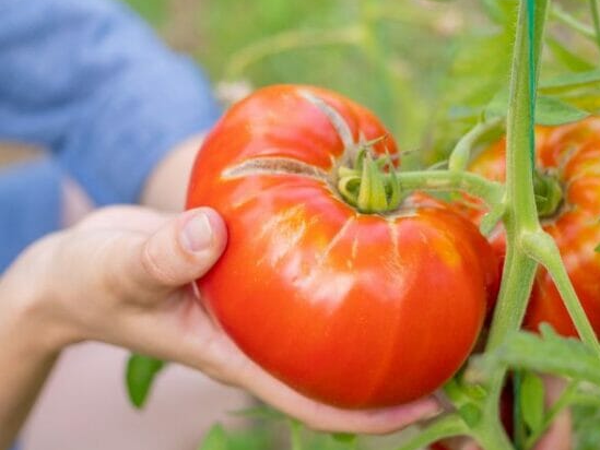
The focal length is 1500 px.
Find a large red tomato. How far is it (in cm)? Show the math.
Pixel: (332, 256)
Endpoints: (227, 111), (433, 389)
Size in pixels = sqrt((433 - 227)**2 + (389 - 111)**2) = 346 px
Real size ~ 12.1 cm
Distance = focal length * real size / size in pixels = 1500 * 12.1 / 346 = 52.5 cm
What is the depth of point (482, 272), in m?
0.54
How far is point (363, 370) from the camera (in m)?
0.52
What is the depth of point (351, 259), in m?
0.52
